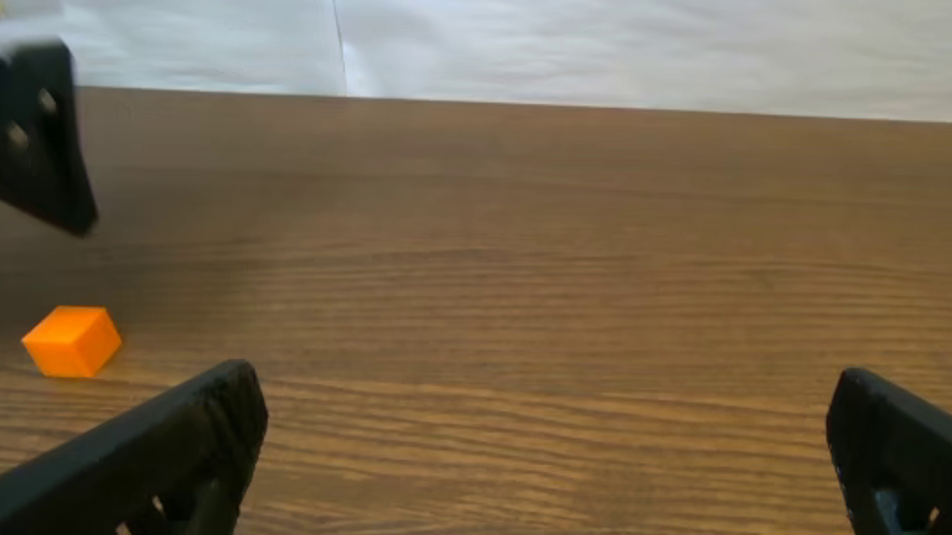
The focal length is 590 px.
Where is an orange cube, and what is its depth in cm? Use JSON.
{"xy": [72, 340], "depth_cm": 29.9}
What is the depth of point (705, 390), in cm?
31.4
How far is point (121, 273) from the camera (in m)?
0.383
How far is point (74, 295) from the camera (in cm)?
36.3
